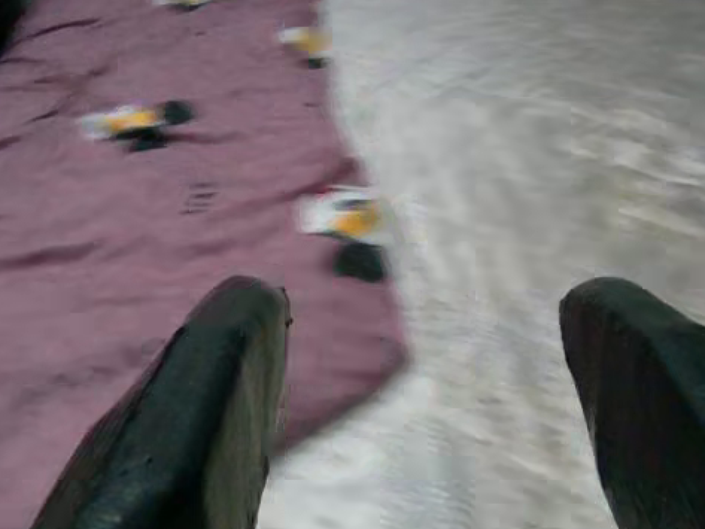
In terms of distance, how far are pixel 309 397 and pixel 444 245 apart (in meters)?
0.218

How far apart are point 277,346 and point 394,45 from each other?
91.8 centimetres

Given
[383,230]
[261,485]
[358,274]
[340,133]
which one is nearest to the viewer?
[261,485]

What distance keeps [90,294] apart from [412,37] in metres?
0.683

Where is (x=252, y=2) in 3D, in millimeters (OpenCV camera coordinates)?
(-167, -440, 1022)

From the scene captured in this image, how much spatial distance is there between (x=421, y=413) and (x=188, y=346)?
0.348 metres

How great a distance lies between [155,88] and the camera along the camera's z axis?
31.04 inches

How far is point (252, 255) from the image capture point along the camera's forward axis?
50.5 centimetres

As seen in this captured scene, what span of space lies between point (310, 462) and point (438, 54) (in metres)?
0.700

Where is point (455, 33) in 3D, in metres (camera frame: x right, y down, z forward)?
(0.167, -0.373, 0.970)

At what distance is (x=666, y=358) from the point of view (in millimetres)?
70

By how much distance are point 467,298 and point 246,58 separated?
20.93 inches

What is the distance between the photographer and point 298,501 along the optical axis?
0.360 m

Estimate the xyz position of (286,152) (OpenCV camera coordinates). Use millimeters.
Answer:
(-68, -116, 633)

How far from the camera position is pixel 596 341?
9.1 centimetres

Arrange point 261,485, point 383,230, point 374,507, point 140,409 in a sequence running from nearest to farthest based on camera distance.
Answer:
point 140,409, point 261,485, point 374,507, point 383,230

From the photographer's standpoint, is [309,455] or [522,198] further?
[522,198]

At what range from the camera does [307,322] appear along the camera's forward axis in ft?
1.412

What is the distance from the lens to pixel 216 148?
65.9 cm

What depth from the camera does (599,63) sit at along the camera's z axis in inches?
33.59

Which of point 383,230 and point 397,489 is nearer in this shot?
point 397,489

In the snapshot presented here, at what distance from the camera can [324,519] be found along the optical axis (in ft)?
1.149

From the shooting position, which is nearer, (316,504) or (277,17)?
(316,504)
